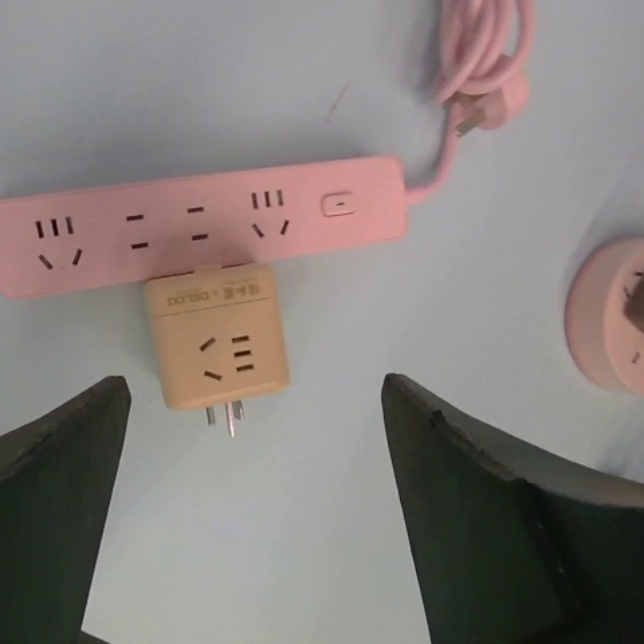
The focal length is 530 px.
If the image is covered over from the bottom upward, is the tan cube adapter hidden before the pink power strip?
yes
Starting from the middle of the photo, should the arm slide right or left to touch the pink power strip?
left
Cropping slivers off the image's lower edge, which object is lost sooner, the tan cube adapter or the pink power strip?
the tan cube adapter
